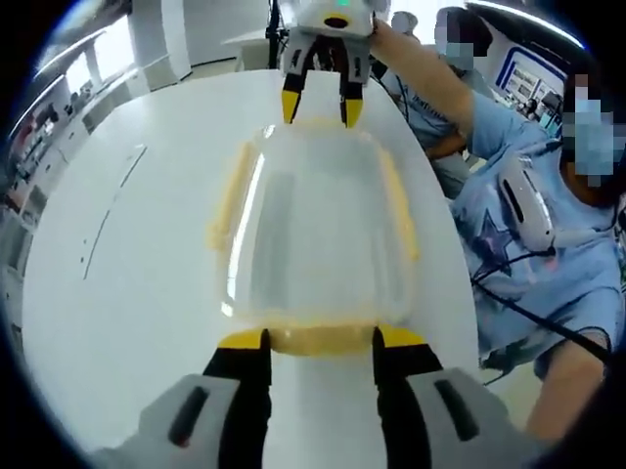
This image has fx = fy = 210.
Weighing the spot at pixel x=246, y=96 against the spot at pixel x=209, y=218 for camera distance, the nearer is the spot at pixel x=209, y=218.
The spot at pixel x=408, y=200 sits 25.0 cm from the camera.
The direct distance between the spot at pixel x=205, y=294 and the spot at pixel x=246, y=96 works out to 43.4 cm.
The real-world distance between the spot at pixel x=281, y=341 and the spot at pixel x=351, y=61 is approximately 27.1 cm.
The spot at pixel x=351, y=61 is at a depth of 17.0 cm.
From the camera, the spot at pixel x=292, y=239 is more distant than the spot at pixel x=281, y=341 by 10.3 cm.
